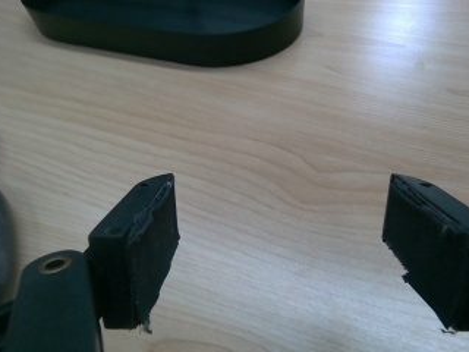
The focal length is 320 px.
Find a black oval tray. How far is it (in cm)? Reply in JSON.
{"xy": [248, 33], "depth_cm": 24.9}
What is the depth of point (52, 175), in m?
0.206
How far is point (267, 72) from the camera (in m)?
0.262
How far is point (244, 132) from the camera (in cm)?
22.0
